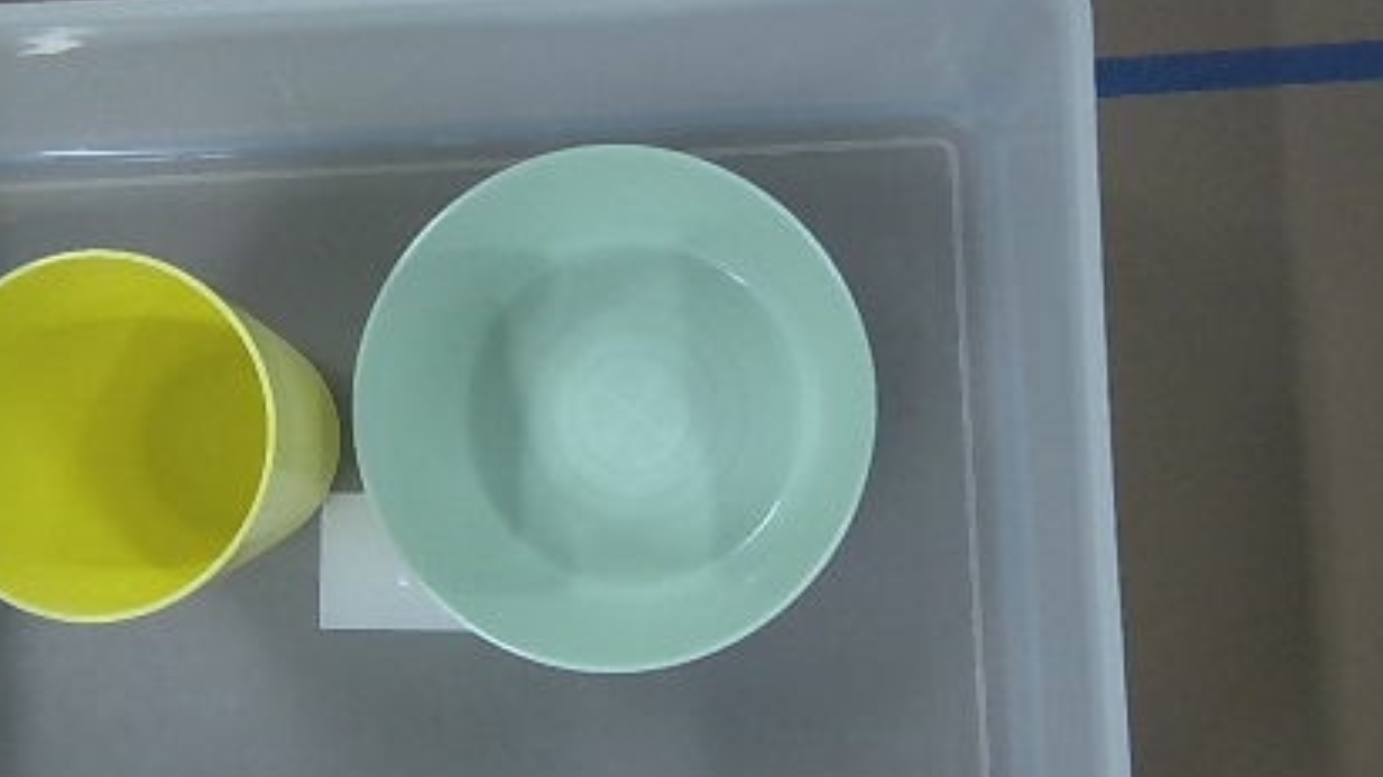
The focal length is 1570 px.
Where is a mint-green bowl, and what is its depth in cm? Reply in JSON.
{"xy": [620, 449], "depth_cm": 40.0}
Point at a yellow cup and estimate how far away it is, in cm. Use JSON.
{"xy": [95, 435], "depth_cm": 38.1}
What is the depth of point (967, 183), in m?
0.401
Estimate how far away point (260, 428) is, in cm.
39.9
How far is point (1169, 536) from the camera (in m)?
0.396
